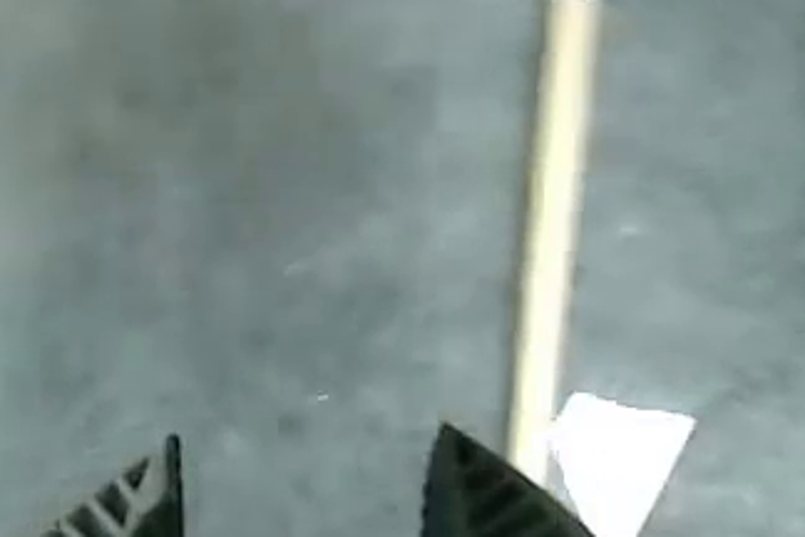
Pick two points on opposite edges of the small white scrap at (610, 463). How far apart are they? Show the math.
Real span ≈ 1.9 cm
Opposite edges: (553, 435), (662, 490)
Span in pixels = √((662 - 553)² + (490 - 435)²) = 122 px
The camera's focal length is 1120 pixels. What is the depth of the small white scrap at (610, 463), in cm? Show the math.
Distance from the camera = focal length · real span / span in pixels = 1120 · 1.9 / 122 = 17.4 cm
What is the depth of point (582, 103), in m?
0.172
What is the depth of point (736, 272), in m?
0.173
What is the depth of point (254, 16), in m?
0.177
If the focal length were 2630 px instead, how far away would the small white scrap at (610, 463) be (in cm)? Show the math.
Distance from the camera = focal length · real span / span in pixels = 2630 · 1.9 / 122 = 41.0 cm
